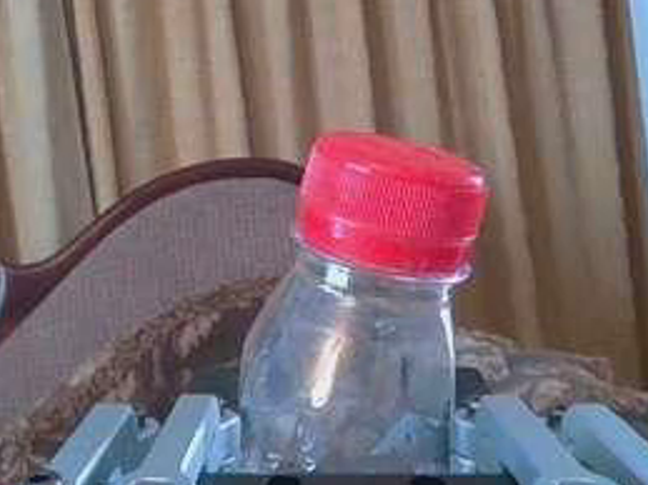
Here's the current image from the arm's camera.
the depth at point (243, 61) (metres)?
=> Approx. 2.49 m
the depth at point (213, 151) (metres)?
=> Approx. 2.47 m
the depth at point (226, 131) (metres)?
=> Approx. 2.47 m
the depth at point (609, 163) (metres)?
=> Approx. 2.70 m
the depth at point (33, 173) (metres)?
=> Approx. 2.32 m
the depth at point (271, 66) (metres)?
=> Approx. 2.50 m
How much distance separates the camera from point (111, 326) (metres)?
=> Approx. 1.84 m
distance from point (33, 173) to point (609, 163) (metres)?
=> Approx. 1.52 m
